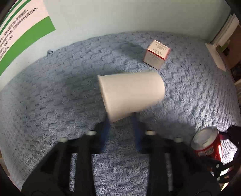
Input: How distant is the blue fleece cover at pixel column 52, row 98 from point column 105, row 27?
Output: ~9.2 inches
Input: How distant is the white paper cup at pixel column 130, row 93 from point column 175, row 72?
Output: ~5.7 inches
Input: How distant is point column 93, row 111 from point column 54, row 57?
Output: ~7.6 inches
Input: How distant is point column 178, row 132 from point column 165, row 109?
Output: ~2.1 inches
